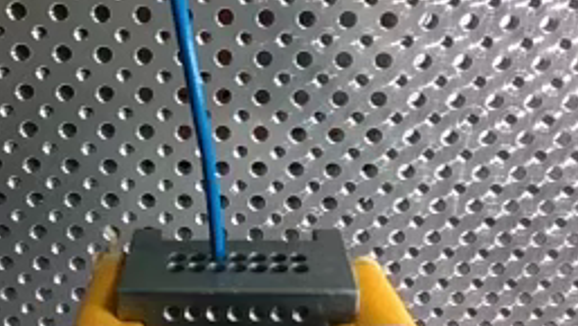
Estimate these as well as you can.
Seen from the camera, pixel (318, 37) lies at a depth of 34.0 centimetres.
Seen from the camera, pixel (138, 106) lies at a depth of 34.2 centimetres.
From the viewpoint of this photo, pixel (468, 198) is 38.4 centimetres away.
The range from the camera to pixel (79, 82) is 33.5 centimetres.
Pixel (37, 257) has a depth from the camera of 36.9 centimetres.
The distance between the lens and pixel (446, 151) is 37.1 centimetres.
